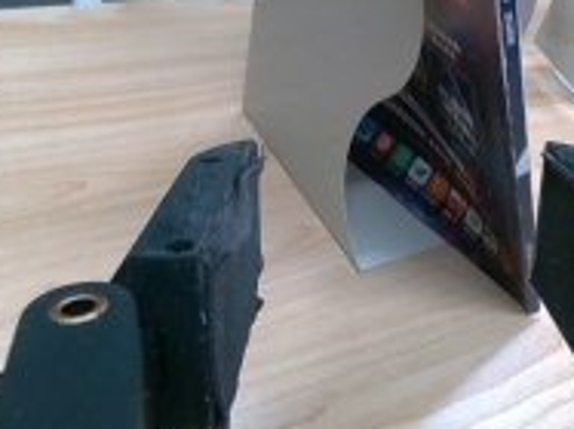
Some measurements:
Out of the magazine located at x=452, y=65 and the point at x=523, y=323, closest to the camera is the magazine located at x=452, y=65.
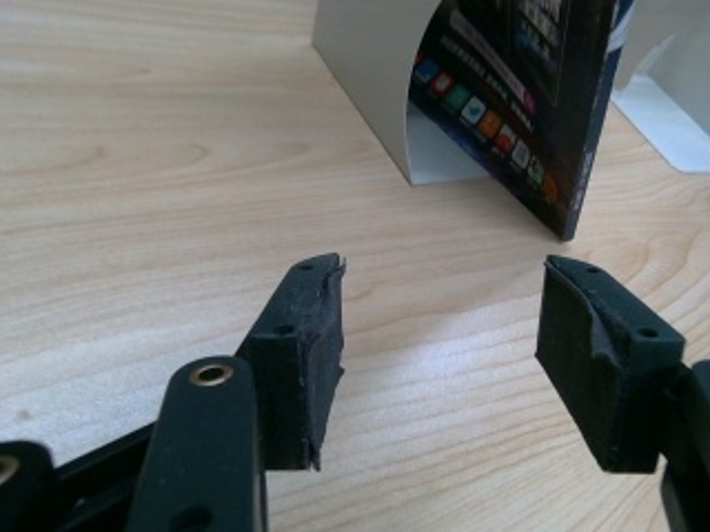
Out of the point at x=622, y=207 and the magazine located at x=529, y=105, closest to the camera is the magazine located at x=529, y=105.
